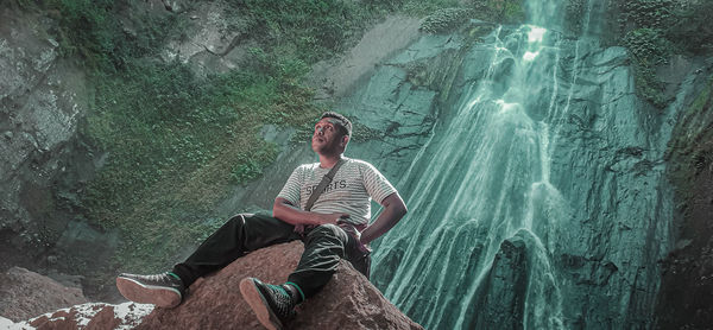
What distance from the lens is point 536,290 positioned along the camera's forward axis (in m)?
8.59

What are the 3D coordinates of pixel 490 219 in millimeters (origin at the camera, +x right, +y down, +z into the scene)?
(2723, 1101, 9672)

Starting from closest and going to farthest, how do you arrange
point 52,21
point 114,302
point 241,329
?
1. point 241,329
2. point 114,302
3. point 52,21

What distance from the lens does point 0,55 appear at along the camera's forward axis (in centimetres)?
789

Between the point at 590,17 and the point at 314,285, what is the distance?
1410 cm

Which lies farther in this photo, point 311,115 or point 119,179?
point 311,115

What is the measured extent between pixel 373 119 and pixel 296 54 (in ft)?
9.75

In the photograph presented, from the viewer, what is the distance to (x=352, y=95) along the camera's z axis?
12312 mm

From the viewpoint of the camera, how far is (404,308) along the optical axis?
858 cm

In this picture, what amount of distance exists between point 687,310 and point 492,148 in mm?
4824

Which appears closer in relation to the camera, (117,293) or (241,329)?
(241,329)

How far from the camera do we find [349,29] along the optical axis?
13.6 meters

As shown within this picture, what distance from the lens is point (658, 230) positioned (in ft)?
29.4

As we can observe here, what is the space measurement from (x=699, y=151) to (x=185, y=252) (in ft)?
32.9

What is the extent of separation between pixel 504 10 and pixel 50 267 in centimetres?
1330

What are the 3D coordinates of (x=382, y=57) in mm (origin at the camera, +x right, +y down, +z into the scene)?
(707, -2977, 13141)

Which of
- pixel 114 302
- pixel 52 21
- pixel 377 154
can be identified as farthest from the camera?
pixel 377 154

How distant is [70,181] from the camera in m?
8.80

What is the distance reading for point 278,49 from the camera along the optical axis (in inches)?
502

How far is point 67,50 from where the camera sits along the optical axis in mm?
9219

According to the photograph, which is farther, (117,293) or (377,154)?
(377,154)

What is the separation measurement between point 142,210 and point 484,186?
7.03m

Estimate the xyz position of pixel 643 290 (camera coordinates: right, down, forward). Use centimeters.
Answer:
(512, 224, 848)
